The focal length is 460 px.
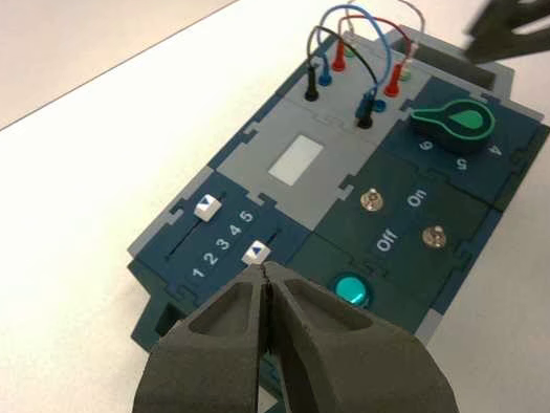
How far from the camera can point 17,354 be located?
0.389m

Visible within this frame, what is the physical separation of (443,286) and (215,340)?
28.3cm

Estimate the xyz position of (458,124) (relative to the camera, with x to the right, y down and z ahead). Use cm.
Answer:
(14.6, -6.6, 37.8)

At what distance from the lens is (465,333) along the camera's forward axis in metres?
0.396

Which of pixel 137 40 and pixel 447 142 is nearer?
pixel 447 142

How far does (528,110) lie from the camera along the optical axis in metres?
0.408

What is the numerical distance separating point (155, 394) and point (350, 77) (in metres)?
0.403

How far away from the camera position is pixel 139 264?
0.345 metres

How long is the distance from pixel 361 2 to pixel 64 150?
0.424 m

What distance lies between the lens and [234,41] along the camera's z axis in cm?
57.9

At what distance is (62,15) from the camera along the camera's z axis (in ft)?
1.558

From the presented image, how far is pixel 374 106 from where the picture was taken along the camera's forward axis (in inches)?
16.19

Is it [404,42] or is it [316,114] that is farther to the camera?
[404,42]

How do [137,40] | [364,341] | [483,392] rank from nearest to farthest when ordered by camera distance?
[364,341] → [483,392] → [137,40]

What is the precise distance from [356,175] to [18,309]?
13.19 inches

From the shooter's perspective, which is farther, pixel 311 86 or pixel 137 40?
pixel 137 40

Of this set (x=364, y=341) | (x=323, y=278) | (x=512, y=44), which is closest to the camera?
(x=364, y=341)

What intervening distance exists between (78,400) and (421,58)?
449 mm

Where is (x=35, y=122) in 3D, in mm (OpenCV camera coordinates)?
(-289, -102, 521)

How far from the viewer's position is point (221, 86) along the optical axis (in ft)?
1.782

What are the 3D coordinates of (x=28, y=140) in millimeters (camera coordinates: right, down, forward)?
(-289, -77, 507)

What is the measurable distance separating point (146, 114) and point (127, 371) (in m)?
0.289

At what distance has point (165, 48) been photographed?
0.575 meters
